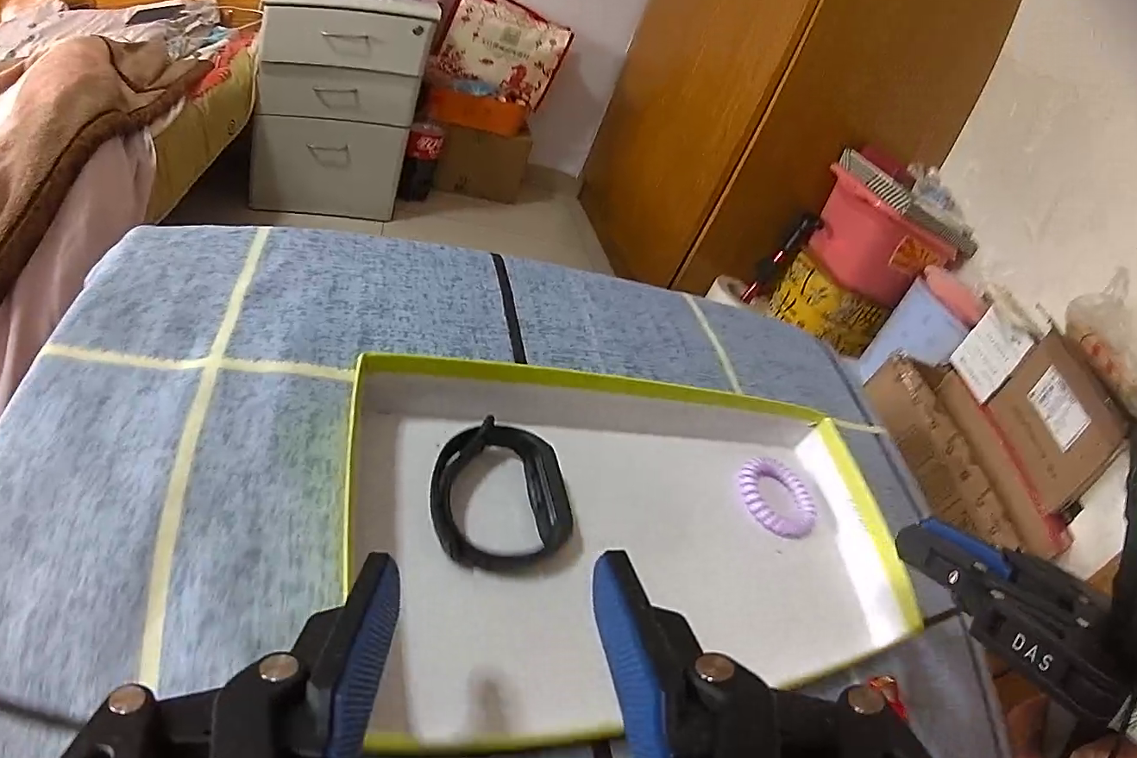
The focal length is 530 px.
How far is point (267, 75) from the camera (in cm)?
91.7
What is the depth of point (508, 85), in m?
1.29
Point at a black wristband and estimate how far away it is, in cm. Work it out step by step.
Pixel: (546, 491)
Endpoints: (476, 427), (518, 569)
Size in the image = √((518 - 476)² + (569 - 427)²) = 148 px
Physical size ≈ 6.0 cm
Depth = focal length × physical size / size in the image = 530 × 6.0 / 148 = 21.5 cm
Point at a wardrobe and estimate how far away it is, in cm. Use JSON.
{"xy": [748, 55], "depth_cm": 78.6}
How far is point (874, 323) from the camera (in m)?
0.94
